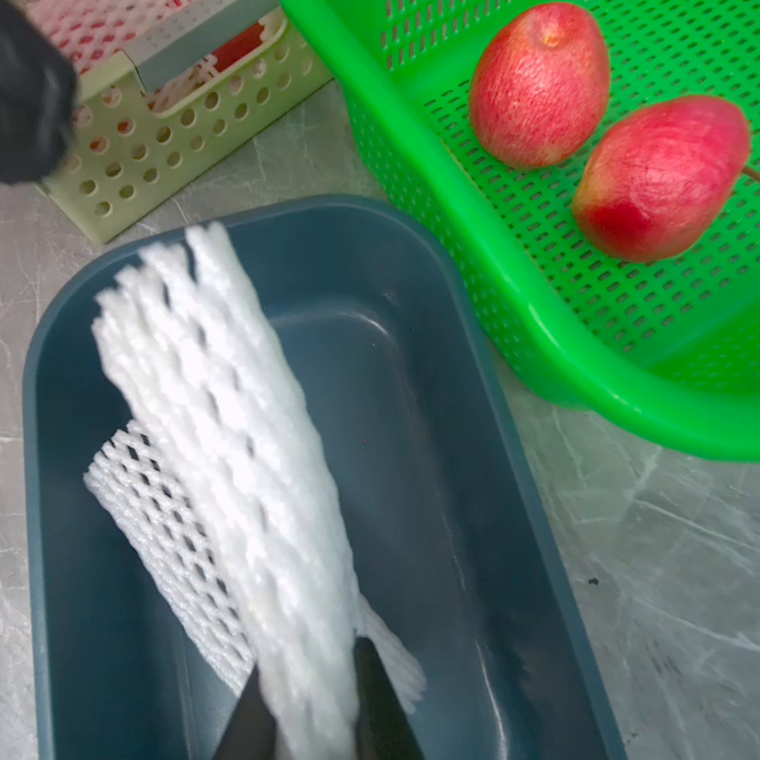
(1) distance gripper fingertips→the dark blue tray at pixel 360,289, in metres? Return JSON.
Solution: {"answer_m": 0.166}
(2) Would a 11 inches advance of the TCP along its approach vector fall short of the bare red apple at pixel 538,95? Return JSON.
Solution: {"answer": false}
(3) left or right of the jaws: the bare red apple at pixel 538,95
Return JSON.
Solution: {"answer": "right"}
